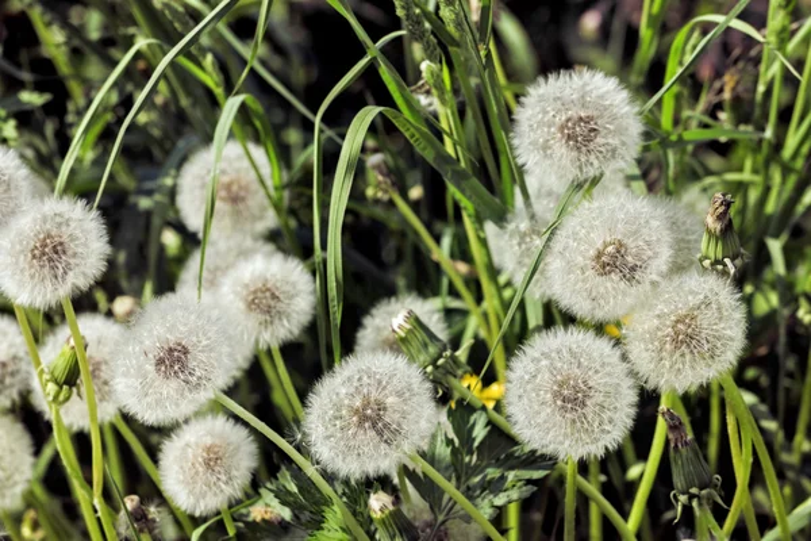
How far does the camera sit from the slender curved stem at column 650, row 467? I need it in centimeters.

53.5

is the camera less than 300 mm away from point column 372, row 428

No.

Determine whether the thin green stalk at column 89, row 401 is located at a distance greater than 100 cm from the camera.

No.

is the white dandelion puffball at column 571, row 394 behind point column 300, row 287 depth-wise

No.

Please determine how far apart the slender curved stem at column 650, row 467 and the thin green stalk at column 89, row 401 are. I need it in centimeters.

19.7

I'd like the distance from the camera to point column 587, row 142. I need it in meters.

0.519

